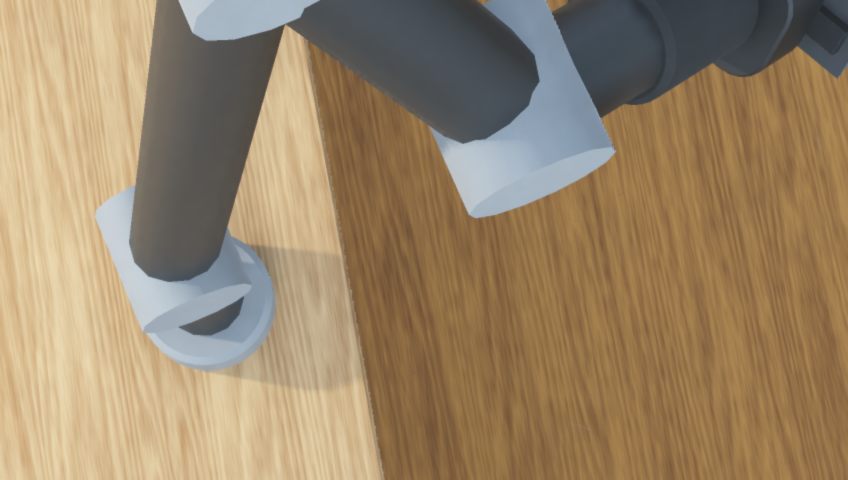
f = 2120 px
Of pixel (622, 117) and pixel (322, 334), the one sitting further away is pixel (622, 117).
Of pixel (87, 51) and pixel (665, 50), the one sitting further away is pixel (87, 51).
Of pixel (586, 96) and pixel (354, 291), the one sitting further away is pixel (354, 291).
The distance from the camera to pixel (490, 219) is 1.99 m.
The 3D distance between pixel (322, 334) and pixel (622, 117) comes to 0.79 m.
